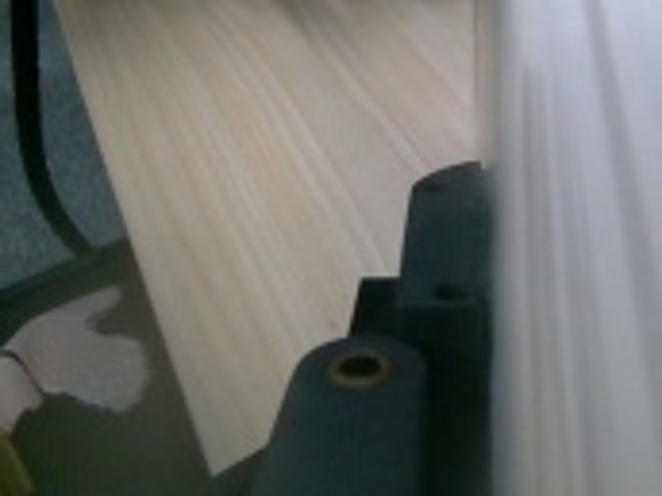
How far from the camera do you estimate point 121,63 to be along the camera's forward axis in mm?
319

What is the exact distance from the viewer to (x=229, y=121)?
0.282 metres

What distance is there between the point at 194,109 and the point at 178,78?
0.063ft

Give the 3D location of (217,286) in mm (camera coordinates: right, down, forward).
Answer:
(-30, 10, 239)

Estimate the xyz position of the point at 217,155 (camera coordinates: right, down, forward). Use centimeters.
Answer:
(-3.5, -3.0, 27.3)

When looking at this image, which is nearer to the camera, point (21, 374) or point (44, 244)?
point (21, 374)

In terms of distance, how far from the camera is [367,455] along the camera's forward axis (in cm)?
6.6

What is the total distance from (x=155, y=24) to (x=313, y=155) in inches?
4.24

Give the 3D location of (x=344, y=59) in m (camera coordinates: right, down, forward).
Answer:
(0.005, -0.065, 0.286)

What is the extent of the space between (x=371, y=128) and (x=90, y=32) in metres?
0.137

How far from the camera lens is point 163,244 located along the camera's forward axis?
10.10 inches

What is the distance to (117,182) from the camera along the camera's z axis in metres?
0.279

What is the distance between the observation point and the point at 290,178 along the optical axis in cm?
25.7

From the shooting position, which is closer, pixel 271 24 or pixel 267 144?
pixel 267 144

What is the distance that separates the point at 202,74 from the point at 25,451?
0.135 metres

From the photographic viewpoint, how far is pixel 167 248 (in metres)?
0.254

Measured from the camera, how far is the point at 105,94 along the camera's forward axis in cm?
30.9

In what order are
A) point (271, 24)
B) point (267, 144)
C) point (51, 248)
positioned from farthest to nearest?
1. point (51, 248)
2. point (271, 24)
3. point (267, 144)

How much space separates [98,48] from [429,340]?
10.87 inches

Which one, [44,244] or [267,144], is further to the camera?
[44,244]

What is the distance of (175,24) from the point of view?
12.82 inches

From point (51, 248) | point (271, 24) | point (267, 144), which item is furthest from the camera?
point (51, 248)

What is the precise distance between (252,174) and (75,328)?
0.129 metres
